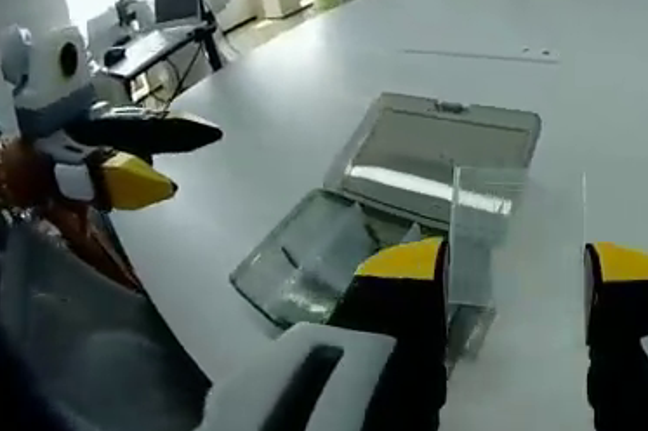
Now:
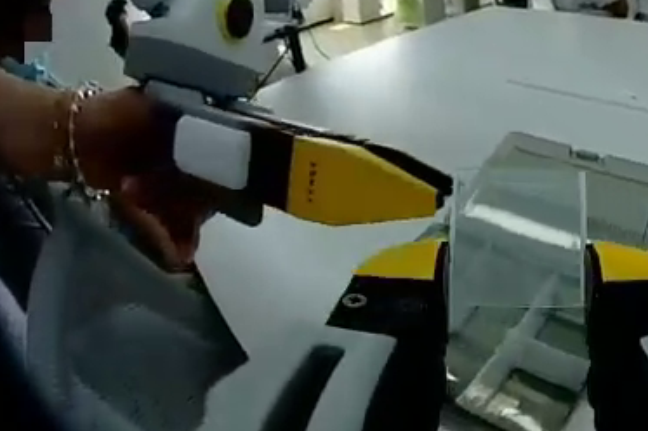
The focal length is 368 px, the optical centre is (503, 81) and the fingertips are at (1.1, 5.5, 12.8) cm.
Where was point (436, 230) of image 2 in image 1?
[317, 196]
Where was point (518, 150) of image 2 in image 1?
[390, 110]
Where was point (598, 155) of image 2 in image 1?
[462, 106]
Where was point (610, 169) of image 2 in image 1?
[473, 118]
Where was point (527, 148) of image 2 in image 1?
[398, 108]
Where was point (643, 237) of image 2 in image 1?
[510, 180]
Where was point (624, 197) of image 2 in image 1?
[489, 143]
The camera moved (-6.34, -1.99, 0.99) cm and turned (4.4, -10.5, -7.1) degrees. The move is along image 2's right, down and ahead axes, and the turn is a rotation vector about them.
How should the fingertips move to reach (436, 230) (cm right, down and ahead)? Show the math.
Same point in image 1: (317, 196)
Lens distortion: too large to triangulate
Depth ≈ 27.0 cm
Right of the camera ≈ -5.3 cm
Down from the camera ≈ 11.8 cm
From the fingertips = (right, down, depth) - fingertips = (-5.3, 11.8, 27.0) - (1.1, 5.5, 12.8) = (-6.4, 6.3, 14.2) cm
Between the fingers? no
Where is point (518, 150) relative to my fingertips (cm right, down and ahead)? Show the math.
Same point in image 1: (390, 110)
Lens distortion: too large to triangulate
Depth ≈ 34.0 cm
Right of the camera = (x - centre x) × depth / focal length = (518 - 503) × 34.0 / 368 = 1.4 cm
Down from the camera = (y - centre y) × depth / focal length = (150 - 81) × 34.0 / 368 = 6.4 cm
From the fingertips = (right, down, depth) - fingertips = (1.4, 6.4, 34.0) - (1.1, 5.5, 12.8) = (0.3, 0.9, 21.2) cm
Between the fingers? no
